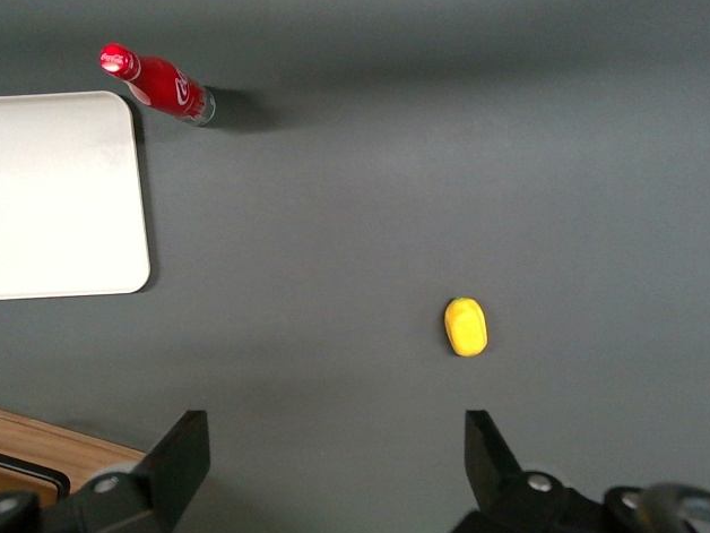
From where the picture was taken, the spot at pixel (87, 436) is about 0.632 meters away.
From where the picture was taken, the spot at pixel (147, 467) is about 0.107 meters away.
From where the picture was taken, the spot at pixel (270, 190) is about 0.584 meters away.
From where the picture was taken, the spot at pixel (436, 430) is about 0.625 meters away.
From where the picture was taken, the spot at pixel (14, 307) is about 0.612 meters away.
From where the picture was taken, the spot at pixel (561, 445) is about 0.626 meters away.
